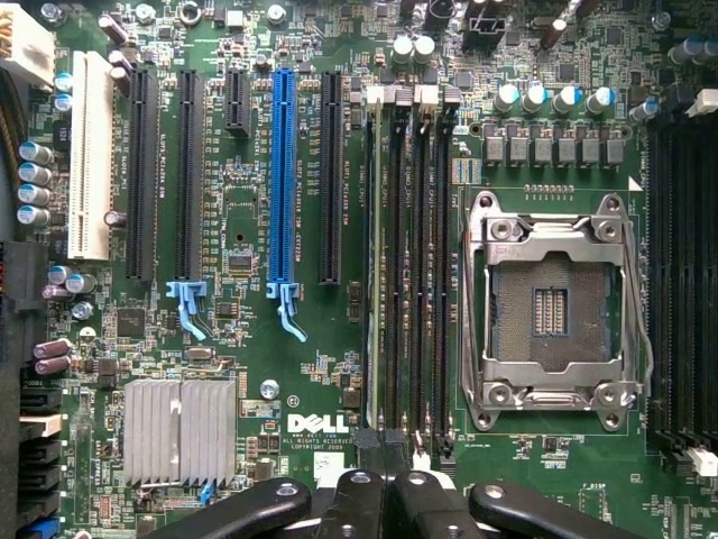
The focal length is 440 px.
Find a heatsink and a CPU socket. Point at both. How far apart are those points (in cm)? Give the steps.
Heatsink: at (181, 426), depth ≈ 18.5 cm
CPU socket: at (546, 325), depth ≈ 19.1 cm
Gap in the image plane ≈ 16.2 cm
Depth gap = 19.1 - 18.5 = 0.6 cm
Distance = sqrt(gap in the image plane^2 + depth gap^2) = sqrt(16.2^2 + 0.6^2) = 16.2 cm
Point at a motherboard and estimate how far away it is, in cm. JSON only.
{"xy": [334, 227], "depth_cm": 19.0}
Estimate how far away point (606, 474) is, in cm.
19.2
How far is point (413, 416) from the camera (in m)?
0.189
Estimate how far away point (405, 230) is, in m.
0.193
